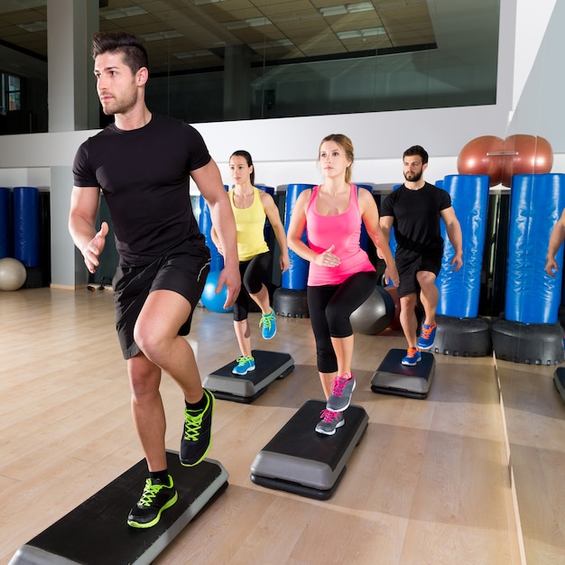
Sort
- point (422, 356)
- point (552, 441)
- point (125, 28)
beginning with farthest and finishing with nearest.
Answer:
point (125, 28) → point (422, 356) → point (552, 441)

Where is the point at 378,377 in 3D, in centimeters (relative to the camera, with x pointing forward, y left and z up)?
(362, -68, -68)

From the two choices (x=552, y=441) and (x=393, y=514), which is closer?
(x=552, y=441)

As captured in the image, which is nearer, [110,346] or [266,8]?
[110,346]

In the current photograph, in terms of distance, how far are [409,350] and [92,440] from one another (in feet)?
7.55

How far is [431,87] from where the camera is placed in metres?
6.24

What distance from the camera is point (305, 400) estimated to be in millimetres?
3441

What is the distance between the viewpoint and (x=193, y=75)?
7.83 m

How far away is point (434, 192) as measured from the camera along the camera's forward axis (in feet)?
12.2

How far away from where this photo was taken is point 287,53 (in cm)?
728

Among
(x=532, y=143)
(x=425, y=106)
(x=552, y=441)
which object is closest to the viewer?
(x=552, y=441)

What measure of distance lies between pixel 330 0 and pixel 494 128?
126 inches

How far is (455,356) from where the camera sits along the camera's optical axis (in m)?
4.62

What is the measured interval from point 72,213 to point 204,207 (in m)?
4.74

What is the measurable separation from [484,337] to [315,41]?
4938 mm

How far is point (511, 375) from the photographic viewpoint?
2.70 meters

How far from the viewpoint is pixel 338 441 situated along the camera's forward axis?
245 centimetres

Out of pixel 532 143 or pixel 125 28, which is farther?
pixel 125 28

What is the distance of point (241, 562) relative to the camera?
1.78 meters

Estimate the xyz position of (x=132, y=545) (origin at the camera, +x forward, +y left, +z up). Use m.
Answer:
(1.70, 0.50, -0.88)

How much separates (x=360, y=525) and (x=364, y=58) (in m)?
6.30

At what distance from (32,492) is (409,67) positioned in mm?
6240

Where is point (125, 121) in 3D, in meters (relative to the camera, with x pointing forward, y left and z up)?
(1.79, 0.55, 0.57)
